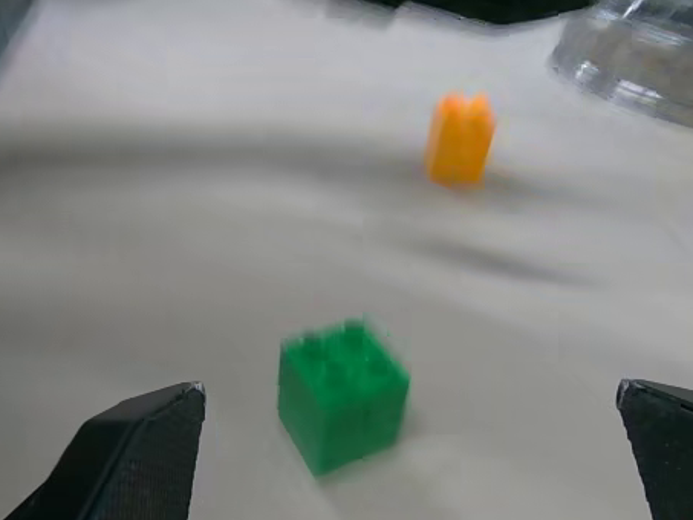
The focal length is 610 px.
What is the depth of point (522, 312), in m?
0.261
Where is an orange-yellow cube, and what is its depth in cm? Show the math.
Location: (461, 135)
Opposite edges: (455, 184), (466, 96)
Apparent size = sqrt((466 - 455)^2 + (184 - 96)^2) = 89 px
Physical size: about 4.7 cm
Depth = focal length * physical size / apparent size = 610 * 4.7 / 89 = 32.2 cm
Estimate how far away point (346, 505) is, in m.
0.184
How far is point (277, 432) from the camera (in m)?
0.202
